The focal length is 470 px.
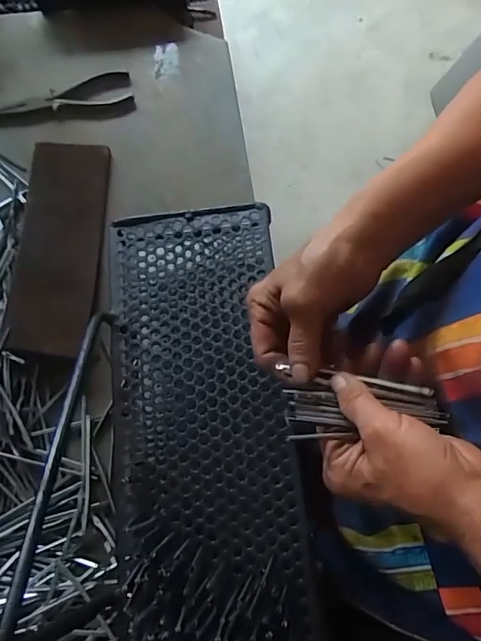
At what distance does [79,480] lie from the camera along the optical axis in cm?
44.5

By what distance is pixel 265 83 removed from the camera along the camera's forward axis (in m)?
1.22

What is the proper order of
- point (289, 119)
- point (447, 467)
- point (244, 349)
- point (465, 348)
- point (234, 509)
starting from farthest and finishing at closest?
point (289, 119)
point (244, 349)
point (234, 509)
point (465, 348)
point (447, 467)

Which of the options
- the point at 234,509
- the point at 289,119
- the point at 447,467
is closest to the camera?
the point at 447,467

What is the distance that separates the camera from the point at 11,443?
44.8 centimetres

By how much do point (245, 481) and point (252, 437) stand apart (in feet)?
0.11

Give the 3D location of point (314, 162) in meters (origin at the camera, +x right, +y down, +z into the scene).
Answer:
(0.180, -0.385, 1.153)

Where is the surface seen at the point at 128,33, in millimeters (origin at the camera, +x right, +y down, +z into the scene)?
(-144, -368, 614)

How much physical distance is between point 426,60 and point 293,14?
0.38 m

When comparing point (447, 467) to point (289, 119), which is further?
point (289, 119)

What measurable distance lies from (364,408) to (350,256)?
99 millimetres

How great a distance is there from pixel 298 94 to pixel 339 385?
1.10 meters

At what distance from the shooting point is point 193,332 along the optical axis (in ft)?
1.34

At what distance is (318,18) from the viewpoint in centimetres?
129.2

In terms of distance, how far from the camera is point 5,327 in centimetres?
46.1

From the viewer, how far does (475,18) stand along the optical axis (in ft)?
4.07

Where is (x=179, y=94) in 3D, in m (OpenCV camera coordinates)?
(-0.075, -0.279, 0.590)

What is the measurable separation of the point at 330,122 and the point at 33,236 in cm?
91.8

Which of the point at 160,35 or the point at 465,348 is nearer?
the point at 465,348

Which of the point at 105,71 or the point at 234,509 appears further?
the point at 105,71

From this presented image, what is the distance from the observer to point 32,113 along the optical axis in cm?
57.2

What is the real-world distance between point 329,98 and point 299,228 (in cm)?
37.5

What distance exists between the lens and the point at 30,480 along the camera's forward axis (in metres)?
0.45
